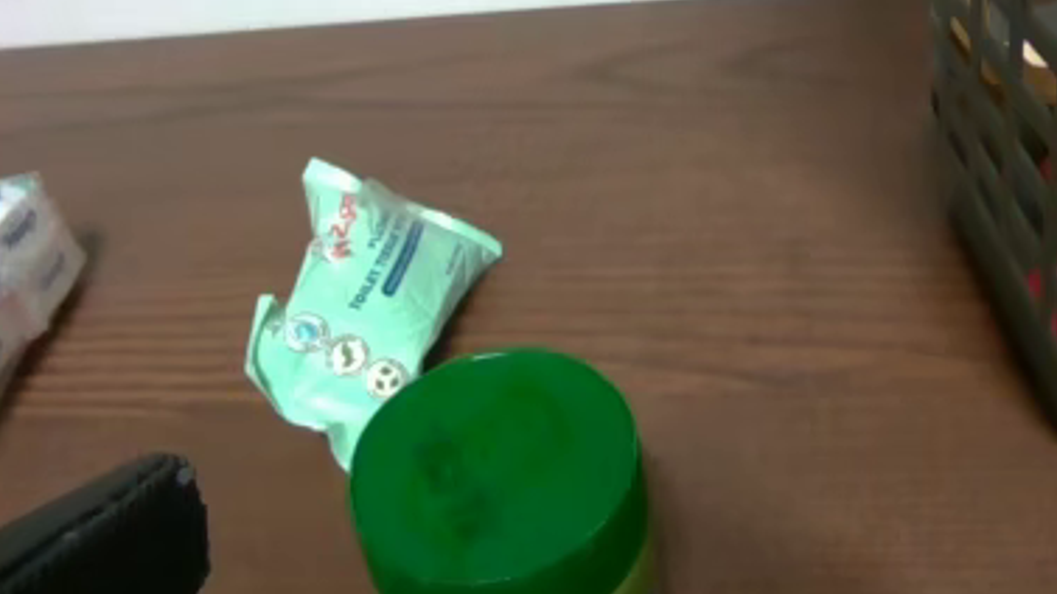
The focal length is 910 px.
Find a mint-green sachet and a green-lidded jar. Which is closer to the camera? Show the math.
Mint-green sachet: at (396, 259), depth ≈ 33.6 cm
Green-lidded jar: at (497, 469), depth ≈ 20.3 cm
Compare the depths: 20.3 < 33.6
Answer: green-lidded jar
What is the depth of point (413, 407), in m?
0.22
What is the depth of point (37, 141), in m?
0.52
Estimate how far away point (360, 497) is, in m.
0.20
